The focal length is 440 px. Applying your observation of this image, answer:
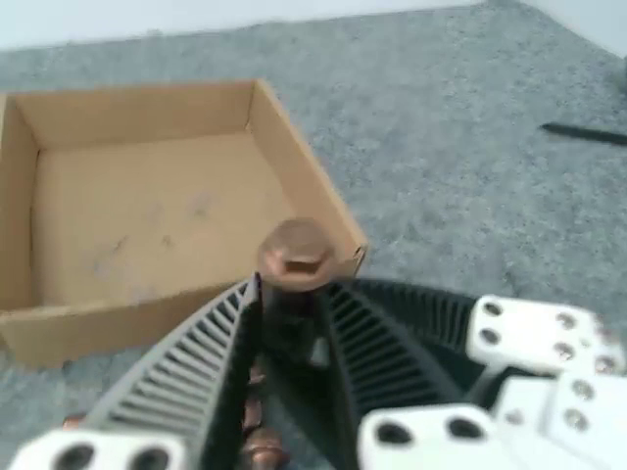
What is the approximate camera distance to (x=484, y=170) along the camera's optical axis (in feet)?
1.127

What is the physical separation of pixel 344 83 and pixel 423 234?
7.15 inches

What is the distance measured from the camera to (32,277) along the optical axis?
0.774 ft

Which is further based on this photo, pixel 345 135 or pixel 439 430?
pixel 345 135

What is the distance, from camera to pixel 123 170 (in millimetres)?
293

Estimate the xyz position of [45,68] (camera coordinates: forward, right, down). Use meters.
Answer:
(0.370, -0.221, -0.144)

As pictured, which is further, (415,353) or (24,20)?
(24,20)

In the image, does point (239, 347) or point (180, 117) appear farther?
point (180, 117)

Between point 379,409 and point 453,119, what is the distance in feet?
1.143

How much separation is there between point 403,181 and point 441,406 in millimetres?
262

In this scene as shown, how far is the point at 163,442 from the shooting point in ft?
0.234

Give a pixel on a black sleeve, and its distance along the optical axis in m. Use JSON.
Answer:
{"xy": [292, 334], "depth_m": 0.123}

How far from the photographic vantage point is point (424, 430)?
2.85 inches

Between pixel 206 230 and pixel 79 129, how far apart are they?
0.371 ft

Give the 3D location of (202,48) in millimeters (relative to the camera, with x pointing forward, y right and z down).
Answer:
(420, -102, -181)

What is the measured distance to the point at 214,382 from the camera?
0.289ft

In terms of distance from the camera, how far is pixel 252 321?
114mm

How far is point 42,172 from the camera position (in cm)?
28.3

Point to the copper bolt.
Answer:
[296,257]
